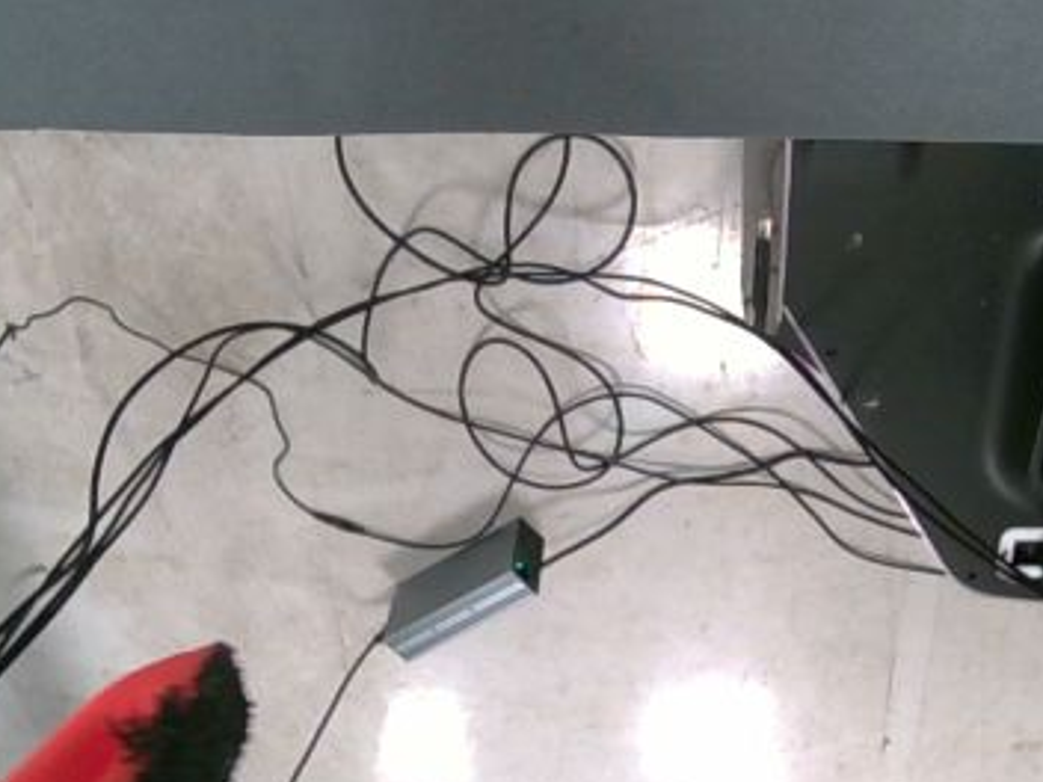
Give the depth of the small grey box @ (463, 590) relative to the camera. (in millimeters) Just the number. 1375
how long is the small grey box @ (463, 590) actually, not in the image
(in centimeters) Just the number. 22.5
